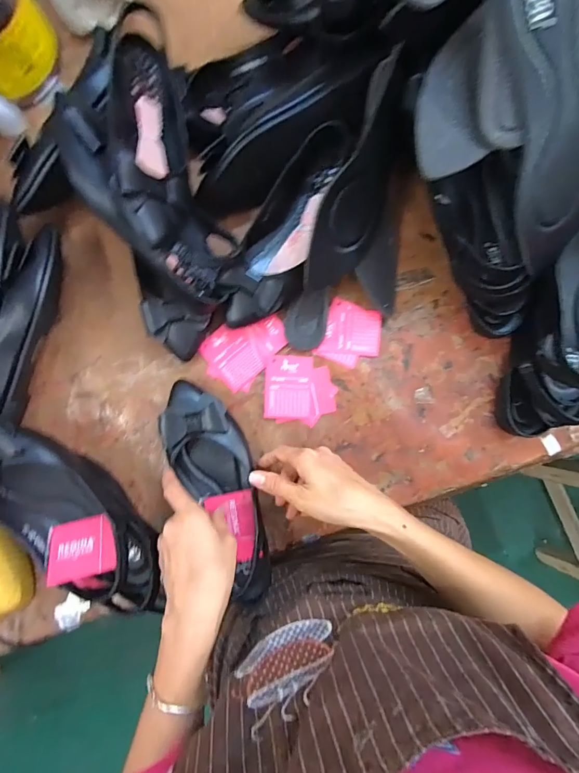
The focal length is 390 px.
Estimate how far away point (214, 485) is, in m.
0.407
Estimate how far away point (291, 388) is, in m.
0.464
